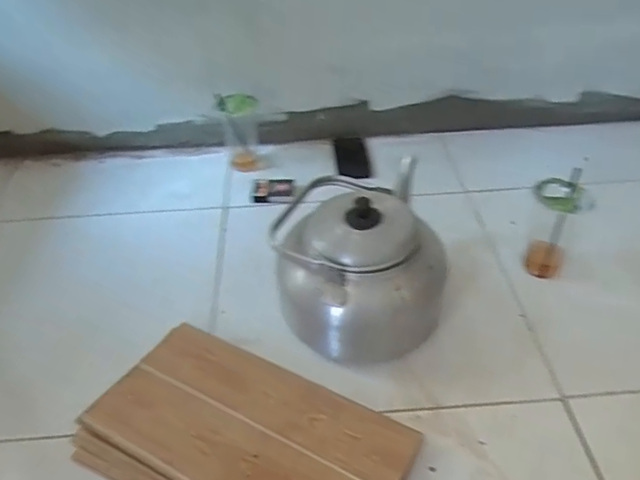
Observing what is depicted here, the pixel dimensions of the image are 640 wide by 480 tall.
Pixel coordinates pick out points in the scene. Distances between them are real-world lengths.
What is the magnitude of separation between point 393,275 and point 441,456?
238 millimetres

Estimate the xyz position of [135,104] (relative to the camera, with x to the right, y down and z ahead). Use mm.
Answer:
(-424, -312, 1256)

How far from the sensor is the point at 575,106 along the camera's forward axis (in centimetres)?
130.7

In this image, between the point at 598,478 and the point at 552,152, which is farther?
the point at 552,152

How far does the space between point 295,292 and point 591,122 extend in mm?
955

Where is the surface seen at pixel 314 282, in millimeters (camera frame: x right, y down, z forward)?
(-8, 59, 764)

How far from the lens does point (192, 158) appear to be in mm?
1386

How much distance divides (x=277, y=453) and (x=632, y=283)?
0.648 m

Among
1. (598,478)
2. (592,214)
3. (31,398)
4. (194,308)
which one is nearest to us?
(598,478)

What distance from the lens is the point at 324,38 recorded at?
1.244 meters

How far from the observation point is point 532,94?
1.269 metres

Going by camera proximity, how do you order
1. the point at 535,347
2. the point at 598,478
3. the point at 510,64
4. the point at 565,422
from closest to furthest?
the point at 598,478, the point at 565,422, the point at 535,347, the point at 510,64

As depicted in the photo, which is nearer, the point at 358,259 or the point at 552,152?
the point at 358,259

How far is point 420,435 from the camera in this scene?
708 mm

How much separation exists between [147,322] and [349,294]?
3.140 ft

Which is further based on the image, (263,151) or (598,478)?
(263,151)

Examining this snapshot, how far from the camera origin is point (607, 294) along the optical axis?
2.923 feet

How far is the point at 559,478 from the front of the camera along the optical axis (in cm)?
66.1

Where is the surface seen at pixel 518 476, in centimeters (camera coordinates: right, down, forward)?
(24.1, 28.8, 66.4)

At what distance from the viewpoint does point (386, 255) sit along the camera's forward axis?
74.7cm

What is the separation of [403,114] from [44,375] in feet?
3.692

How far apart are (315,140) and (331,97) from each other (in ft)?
0.362

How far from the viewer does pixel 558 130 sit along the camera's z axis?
130.2 cm
